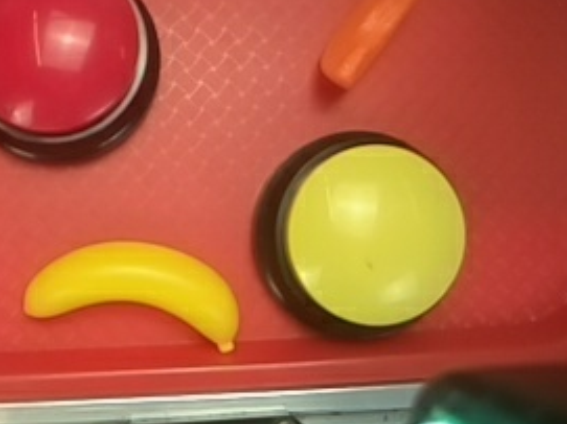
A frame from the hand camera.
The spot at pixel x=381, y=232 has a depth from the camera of 0.275 metres.
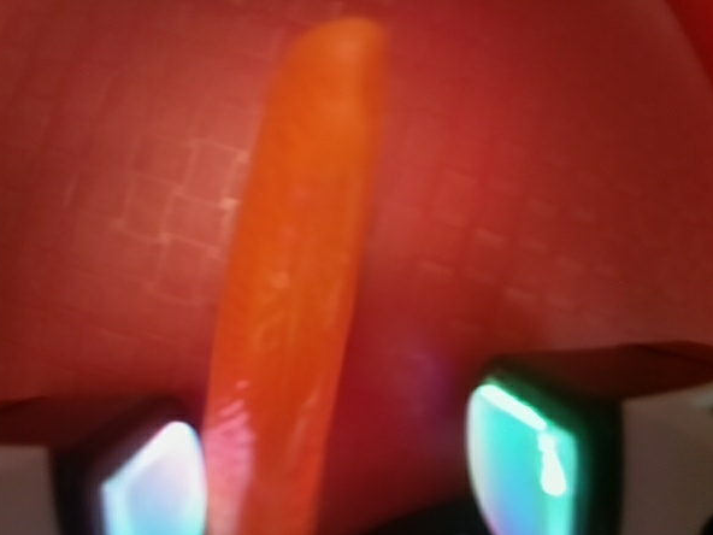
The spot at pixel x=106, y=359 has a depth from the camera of 0.062 metres.
